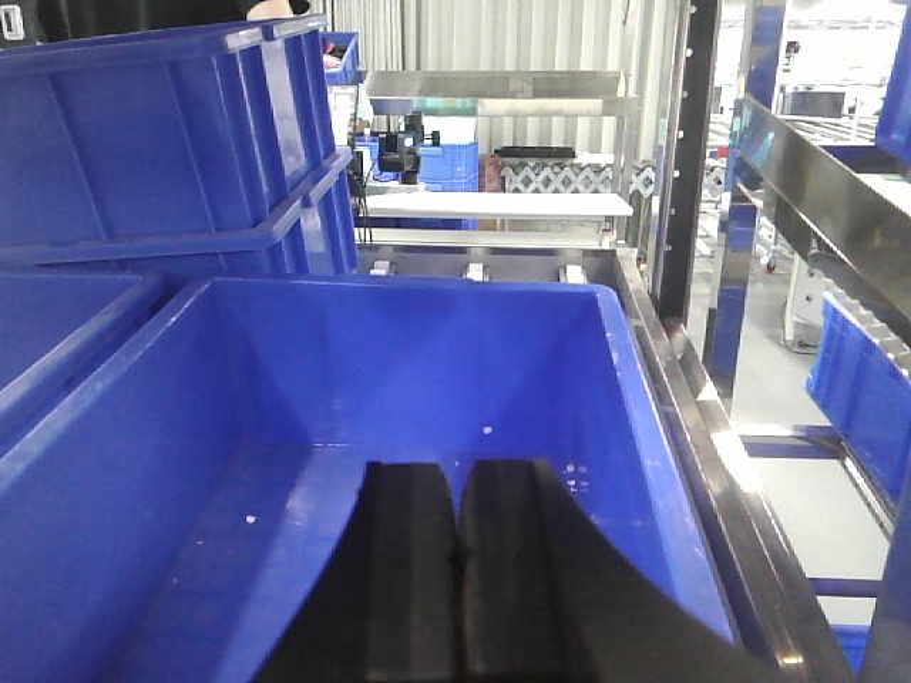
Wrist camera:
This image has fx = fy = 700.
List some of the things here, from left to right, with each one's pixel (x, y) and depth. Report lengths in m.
large blue plastic bin: [56, 329]; 0.578 m
large blue plastic bin: [170, 518]; 0.510 m
blue plastic crate: [209, 128]; 0.563 m
blue plastic crate: [311, 232]; 0.716 m
blue plastic crate: [853, 382]; 0.936 m
blue plastic crate: [894, 124]; 0.776 m

